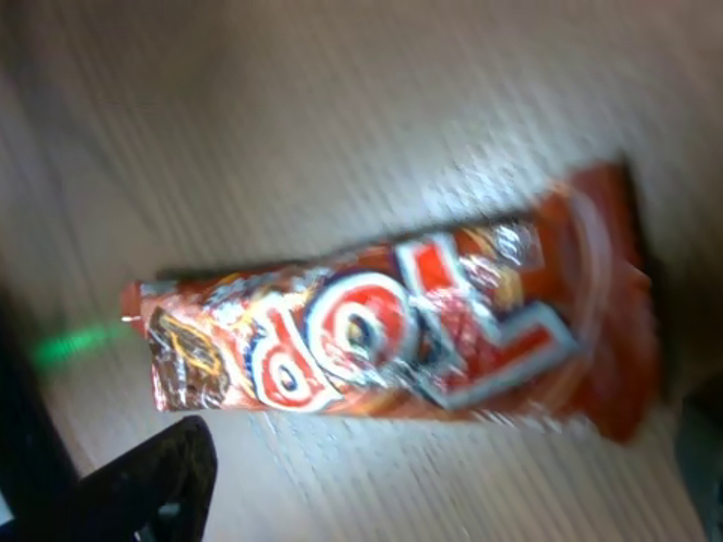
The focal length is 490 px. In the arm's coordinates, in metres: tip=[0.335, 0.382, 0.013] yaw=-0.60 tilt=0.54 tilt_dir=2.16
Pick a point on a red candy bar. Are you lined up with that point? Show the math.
Red candy bar: at (396, 339)
Going straight down, the gripper lands at: (456, 426)
Gap right in the picture ≈ -0.013 m
Gap up in the picture ≈ 0.018 m
Picture right, in the arm's axes = (cos(yaw), sin(yaw)) = (cos(-0.60), sin(-0.60)) = (0.825, -0.565)
Picture up, in the arm's axes = (-sin(yaw), cos(yaw)) = (0.565, 0.825)
Move = gap right × picture right + gap up × picture up = -0.013 × (0.825, -0.565) + 0.018 × (0.565, 0.825) = (-0.001, 0.022) m
Goal = tip + move = (0.335, 0.382) + (-0.001, 0.022) = (0.334, 0.404) m
Length of the move = √((-0.001)² + 0.022²) = 0.022 m
Lined up (within 0.02 m)? 0.022 ≥ 0.02, so no
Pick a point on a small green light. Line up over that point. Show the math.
Small green light: at (71, 347)
Going straight down, the gripper lands at: (456, 426)
Gap right in the picture ≈ -0.220 m
Gap up in the picture ≈ -0.036 m (measured parallel to the ground, though from here the point appears above the landing spot)
Picture right, in the arm's axes = (cos(yaw), sin(yaw)) = (cos(-0.60), sin(-0.60)) = (0.825, -0.565)
Picture up, in the arm's axes = (-sin(yaw), cos(yaw)) = (0.565, 0.825)
Move = gap right × picture right + gap up × picture up = -0.220 × (0.825, -0.565) + (-0.036) × (0.565, 0.825) = (-0.202, 0.095) m
Goal = tip + move = (0.335, 0.382) + (-0.202, 0.095) = (0.133, 0.477) m
Length of the move = √((-0.202)² + 0.095²) = 0.223 m
Lined up already (within 0.02 m)? 0.223 ≥ 0.02, so no
